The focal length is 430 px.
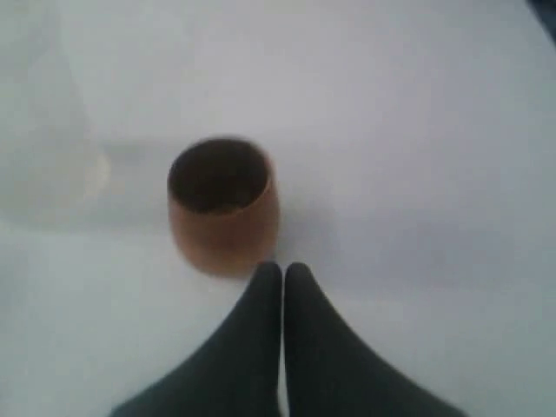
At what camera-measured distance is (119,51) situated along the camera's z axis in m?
0.480

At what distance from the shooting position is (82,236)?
1.078 ft

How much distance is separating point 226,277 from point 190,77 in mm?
238

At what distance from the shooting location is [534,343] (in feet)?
0.891

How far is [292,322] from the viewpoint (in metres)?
0.090

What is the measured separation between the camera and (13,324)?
0.939ft

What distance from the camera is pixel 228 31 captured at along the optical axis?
0.504 metres

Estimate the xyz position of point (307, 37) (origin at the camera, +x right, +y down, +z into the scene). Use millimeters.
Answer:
(36, -175, 494)

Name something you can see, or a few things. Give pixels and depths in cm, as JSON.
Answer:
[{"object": "wooden cup", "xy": [228, 236], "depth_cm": 25.0}]

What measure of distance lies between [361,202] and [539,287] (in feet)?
0.441

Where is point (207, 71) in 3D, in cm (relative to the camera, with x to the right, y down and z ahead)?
(-7.4, -12.6, 45.7)

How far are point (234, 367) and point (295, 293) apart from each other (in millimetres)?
31

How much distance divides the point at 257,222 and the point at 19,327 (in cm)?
17.7

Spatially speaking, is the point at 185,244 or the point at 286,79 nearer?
the point at 185,244

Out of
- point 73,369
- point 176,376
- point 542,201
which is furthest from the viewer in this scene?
point 542,201

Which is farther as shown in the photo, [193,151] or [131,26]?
[131,26]

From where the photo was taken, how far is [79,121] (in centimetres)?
30.1

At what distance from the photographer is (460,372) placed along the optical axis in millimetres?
262
